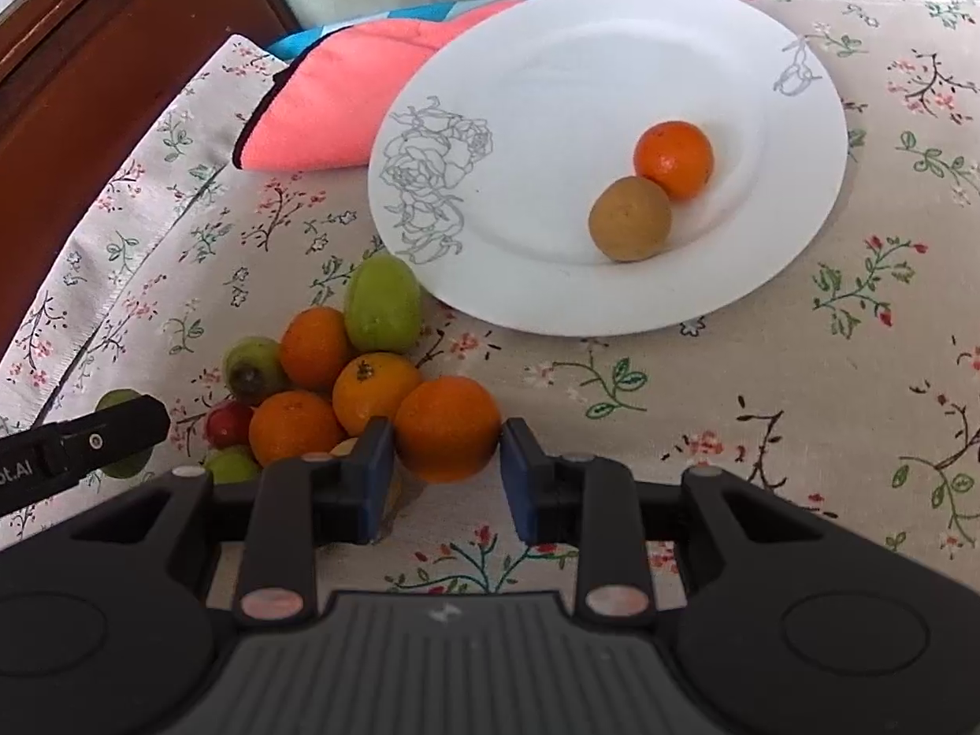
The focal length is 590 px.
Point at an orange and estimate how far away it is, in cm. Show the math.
Location: (448, 426)
Edges: (438, 377), (458, 481)
Size in pixels = √((458 - 438)² + (481 - 377)²) = 106 px
Real size ≈ 2.6 cm
Distance from the camera = focal length · real size / size in pixels = 590 · 2.6 / 106 = 14.5 cm
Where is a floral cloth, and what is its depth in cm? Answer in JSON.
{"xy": [925, 316], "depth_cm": 14.5}
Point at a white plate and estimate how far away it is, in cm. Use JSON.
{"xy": [570, 79], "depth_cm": 26.2}
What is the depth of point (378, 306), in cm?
20.0
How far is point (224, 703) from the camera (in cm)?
4.0
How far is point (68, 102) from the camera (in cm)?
32.6
